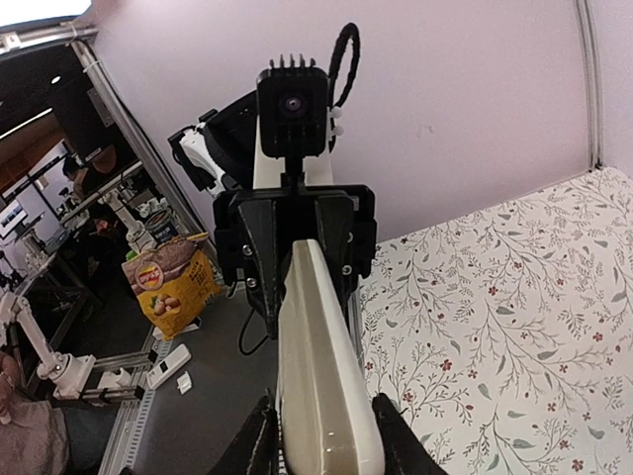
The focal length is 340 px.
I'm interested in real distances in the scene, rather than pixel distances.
Point column 44, row 190 lies at a distance from point column 520, row 92 of about 438.4cm.
The z-distance from the camera to point column 520, row 92 is 60.1cm.
From the lens, point column 499, row 209 is about 68.4cm away.
